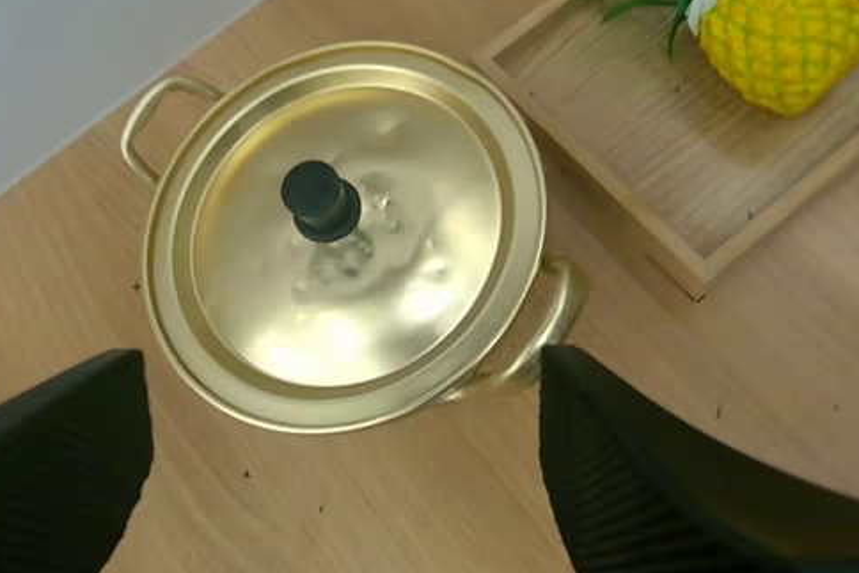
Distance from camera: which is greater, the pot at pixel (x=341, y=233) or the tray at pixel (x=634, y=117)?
The tray.
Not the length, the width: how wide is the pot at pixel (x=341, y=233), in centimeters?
16.5 cm.
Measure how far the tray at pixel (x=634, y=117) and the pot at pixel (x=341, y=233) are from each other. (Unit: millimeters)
164 mm.
